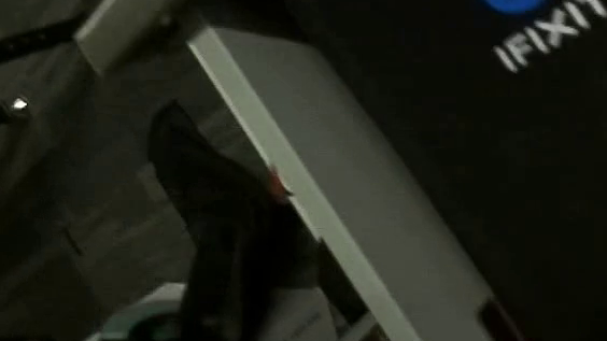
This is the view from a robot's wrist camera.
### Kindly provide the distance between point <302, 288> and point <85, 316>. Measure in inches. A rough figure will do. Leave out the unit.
34

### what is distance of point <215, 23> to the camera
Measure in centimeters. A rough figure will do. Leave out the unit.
26

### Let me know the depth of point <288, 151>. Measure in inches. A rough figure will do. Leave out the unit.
10

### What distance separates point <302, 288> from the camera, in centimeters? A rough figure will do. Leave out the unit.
158

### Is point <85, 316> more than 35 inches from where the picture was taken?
Yes.

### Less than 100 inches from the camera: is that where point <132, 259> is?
Yes.

